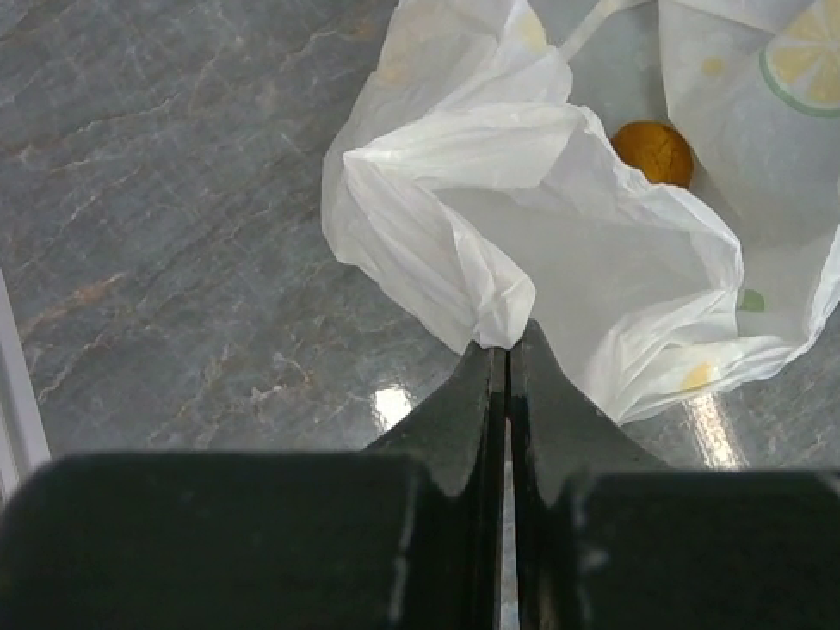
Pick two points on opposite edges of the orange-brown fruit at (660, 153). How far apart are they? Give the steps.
True span ≈ 5.0 cm
Endpoints: (624, 127), (691, 176)
Apparent span = sqrt((691 - 624)^2 + (176 - 127)^2) = 83 px
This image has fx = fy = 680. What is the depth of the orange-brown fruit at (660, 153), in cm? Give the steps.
Distance = focal length * true span / apparent span = 680 * 5.0 / 83 = 41.0 cm
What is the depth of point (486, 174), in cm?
15.8
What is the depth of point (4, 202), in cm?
42.2
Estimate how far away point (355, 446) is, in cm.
41.3
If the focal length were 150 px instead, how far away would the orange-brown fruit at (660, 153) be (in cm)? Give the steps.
Distance = focal length * true span / apparent span = 150 * 5.0 / 83 = 9.0 cm
